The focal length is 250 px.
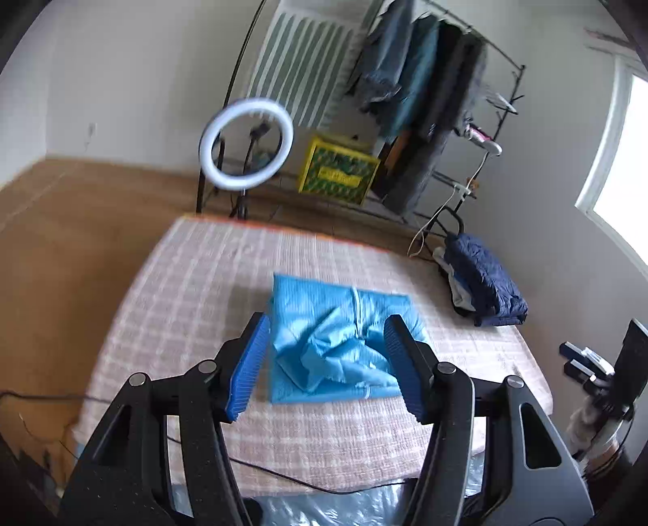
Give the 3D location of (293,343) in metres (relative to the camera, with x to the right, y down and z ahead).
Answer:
(-0.050, 0.135, 0.375)

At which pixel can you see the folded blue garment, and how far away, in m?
(336, 340), 0.396 m

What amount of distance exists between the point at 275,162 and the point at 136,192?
1.06 metres

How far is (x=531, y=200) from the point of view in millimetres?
1150

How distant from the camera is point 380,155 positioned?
1231 millimetres

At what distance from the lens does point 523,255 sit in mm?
1184

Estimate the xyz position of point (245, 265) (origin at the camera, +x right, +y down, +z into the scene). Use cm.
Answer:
(-18.5, 1.7, 55.6)

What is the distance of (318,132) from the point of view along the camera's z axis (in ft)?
3.59

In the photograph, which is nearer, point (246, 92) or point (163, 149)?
point (246, 92)

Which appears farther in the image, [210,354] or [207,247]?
[207,247]

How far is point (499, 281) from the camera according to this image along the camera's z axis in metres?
0.66

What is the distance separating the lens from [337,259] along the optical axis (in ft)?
2.26

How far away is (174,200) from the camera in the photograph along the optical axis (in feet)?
3.85

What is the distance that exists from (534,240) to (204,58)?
2.24 m

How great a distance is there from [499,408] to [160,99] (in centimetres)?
183.7

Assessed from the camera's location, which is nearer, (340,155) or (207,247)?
(207,247)

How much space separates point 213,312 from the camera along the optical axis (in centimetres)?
43.0

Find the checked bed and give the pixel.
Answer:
[195, 308]

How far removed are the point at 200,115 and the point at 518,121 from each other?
218.8 centimetres
